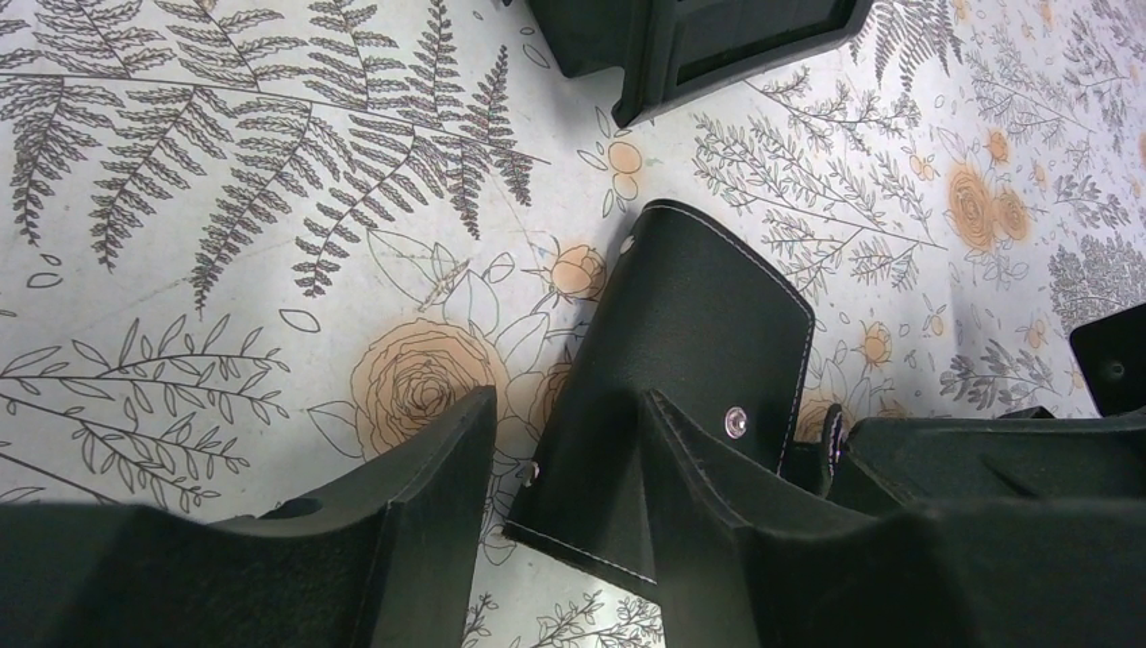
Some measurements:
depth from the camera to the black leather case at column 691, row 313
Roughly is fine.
I'd estimate 6 in.
